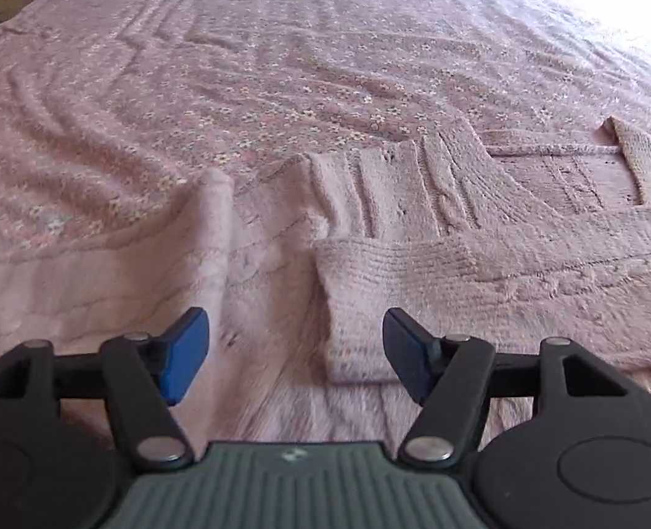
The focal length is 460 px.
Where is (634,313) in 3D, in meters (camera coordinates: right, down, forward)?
(0.171, 0.033, 0.211)

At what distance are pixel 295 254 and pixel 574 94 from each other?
13.67 inches

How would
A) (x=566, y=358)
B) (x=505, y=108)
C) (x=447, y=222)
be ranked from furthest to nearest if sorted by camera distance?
(x=505, y=108) > (x=447, y=222) > (x=566, y=358)

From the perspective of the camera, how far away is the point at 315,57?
17.09 inches

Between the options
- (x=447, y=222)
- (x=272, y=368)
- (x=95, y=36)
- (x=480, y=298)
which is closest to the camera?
(x=272, y=368)

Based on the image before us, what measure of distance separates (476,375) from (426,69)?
0.39 meters

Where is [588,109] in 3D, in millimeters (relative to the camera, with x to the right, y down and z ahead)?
(258, -140, 372)

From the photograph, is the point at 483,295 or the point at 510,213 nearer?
the point at 483,295

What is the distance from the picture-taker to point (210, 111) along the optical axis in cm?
35.8

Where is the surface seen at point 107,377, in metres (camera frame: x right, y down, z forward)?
(-0.041, 0.023, 0.079)

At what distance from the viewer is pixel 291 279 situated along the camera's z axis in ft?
0.75

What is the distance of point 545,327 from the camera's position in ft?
0.69

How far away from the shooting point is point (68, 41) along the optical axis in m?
0.55

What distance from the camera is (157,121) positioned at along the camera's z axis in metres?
0.35

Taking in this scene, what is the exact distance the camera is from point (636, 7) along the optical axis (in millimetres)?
769

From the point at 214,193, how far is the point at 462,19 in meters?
0.50

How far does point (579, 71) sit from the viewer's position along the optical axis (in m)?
0.43

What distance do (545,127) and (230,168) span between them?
257 millimetres

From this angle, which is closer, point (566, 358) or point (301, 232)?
point (566, 358)

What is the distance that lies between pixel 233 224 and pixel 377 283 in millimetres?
88

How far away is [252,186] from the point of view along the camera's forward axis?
276mm

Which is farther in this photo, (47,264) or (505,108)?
(505,108)

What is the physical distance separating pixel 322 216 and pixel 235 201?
2.15 inches
